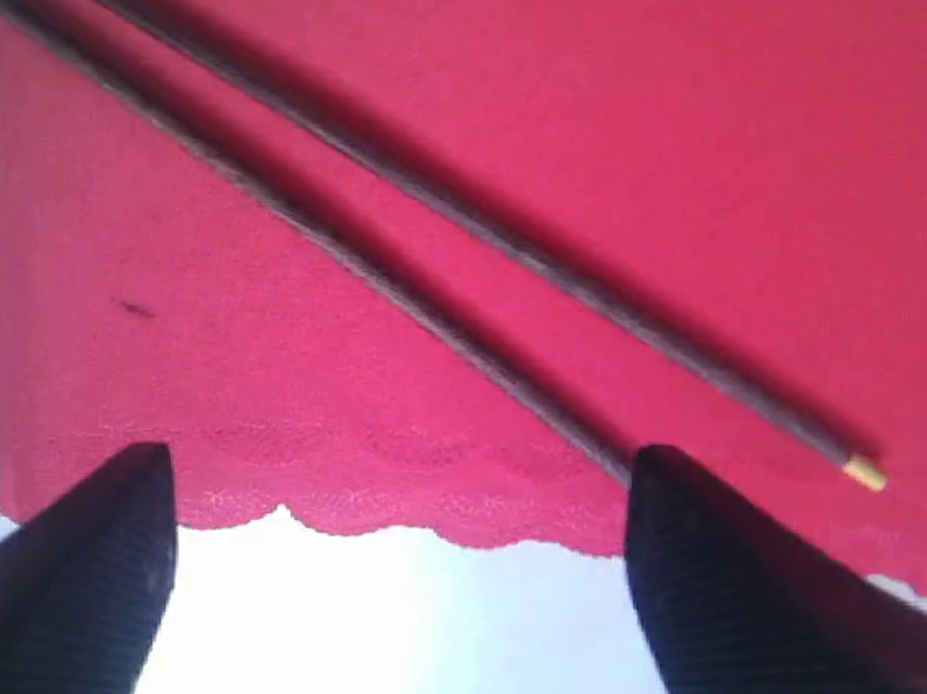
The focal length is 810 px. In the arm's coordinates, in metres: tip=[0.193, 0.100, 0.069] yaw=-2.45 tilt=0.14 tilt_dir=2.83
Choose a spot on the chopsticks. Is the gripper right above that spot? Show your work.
Chopsticks: pixel (371, 161)
Going straight down, the gripper lands at: (377, 270)
Offset right in the image ~ -0.002 m
Offset up in the image ~ 0.026 m
Image right, in the arm's axes = (cos(yaw), sin(yaw)) = (cos(-2.45), sin(-2.45)) = (-0.770, -0.638)
Image up, in the arm's axes = (-sin(yaw), cos(yaw)) = (0.638, -0.770)
Move = offset right * image right + offset up * image up = -0.002 * (-0.770, -0.638) + 0.026 * (0.638, -0.770) = (0.018, -0.019) m
Goal = tip + move = (0.193, 0.100) + (0.018, -0.019) = (0.211, 0.081) m
Distance to move = sqrt(0.018**2 + (-0.019)**2) = 0.026 m
Lined up (within 0.02 m)? 0.026 >= 0.02, so no
